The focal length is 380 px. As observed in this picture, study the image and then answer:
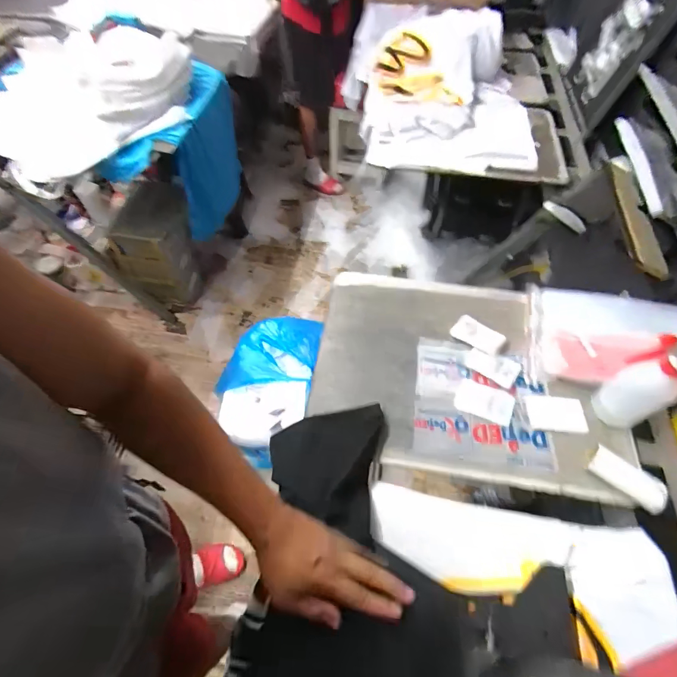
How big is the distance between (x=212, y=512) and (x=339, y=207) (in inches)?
69.94

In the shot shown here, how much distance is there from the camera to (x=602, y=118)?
1216 mm

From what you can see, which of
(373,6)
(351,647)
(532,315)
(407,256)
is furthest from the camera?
(407,256)

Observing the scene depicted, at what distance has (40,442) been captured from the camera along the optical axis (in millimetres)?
269

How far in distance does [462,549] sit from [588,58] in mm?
1565

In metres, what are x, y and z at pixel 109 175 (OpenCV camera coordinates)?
(-0.676, -0.483, 1.121)

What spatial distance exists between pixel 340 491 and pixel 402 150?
3.407 feet

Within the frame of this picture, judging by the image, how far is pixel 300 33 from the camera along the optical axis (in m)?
1.78

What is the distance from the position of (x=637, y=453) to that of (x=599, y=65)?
1300 millimetres

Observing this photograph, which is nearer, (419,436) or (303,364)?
(419,436)

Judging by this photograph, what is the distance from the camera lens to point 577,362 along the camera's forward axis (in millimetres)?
690

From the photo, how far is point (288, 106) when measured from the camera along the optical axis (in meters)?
2.25

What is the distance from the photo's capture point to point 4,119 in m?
1.03

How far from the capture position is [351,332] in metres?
0.78

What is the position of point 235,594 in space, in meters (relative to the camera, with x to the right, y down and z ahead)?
(-0.321, 0.794, 1.188)

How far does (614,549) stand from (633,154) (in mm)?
845

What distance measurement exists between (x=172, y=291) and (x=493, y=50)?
156.9cm

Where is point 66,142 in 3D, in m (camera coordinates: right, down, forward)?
(-0.739, -0.533, 1.030)

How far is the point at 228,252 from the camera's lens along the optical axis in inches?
79.61

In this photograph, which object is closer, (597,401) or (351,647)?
(351,647)

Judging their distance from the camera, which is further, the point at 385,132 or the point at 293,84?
the point at 293,84

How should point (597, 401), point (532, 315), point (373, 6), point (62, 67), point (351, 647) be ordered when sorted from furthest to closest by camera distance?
point (373, 6), point (62, 67), point (532, 315), point (597, 401), point (351, 647)

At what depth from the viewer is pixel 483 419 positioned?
2.206 feet
